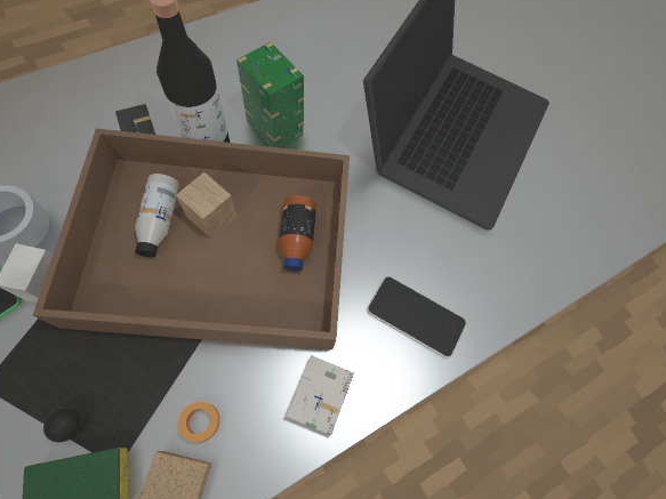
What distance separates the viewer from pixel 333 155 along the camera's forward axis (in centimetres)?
74.9

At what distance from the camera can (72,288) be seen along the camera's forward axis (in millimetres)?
700

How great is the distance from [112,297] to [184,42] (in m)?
0.383

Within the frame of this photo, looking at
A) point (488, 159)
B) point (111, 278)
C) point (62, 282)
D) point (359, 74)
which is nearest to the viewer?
point (62, 282)

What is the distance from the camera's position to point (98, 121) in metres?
0.834

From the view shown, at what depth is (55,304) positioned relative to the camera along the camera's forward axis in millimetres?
659

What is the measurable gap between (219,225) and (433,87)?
1.620ft

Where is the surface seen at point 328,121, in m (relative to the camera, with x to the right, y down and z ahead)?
(-0.008, -0.240, 0.866)

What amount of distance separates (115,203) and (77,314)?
21.5 centimetres

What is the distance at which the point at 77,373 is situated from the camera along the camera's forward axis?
67.2 centimetres

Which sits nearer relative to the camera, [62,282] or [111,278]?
[62,282]

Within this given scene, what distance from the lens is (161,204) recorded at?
728 millimetres

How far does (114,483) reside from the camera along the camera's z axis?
0.593 metres

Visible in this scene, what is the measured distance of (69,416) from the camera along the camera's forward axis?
0.618 metres

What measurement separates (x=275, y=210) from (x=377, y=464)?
83.8 centimetres

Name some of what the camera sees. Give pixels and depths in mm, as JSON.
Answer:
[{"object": "box", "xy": [272, 95], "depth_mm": 697}, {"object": "phone", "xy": [417, 316], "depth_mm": 726}, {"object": "bottle", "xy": [297, 231], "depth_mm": 715}]

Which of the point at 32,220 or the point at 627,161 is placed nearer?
the point at 32,220

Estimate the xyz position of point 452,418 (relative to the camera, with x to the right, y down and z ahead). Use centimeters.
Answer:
(34.4, 48.3, 132.4)
